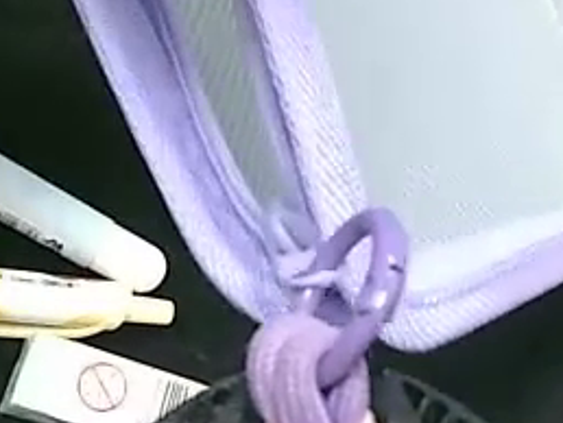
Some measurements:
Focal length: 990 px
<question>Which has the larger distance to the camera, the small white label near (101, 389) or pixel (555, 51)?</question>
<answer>Pixel (555, 51)</answer>
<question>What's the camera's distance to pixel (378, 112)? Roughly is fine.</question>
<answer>About 23 cm</answer>
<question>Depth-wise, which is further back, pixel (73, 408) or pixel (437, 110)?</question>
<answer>Pixel (437, 110)</answer>
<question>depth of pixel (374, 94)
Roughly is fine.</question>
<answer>About 23 cm</answer>
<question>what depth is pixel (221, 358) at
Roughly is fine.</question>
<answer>About 22 cm</answer>
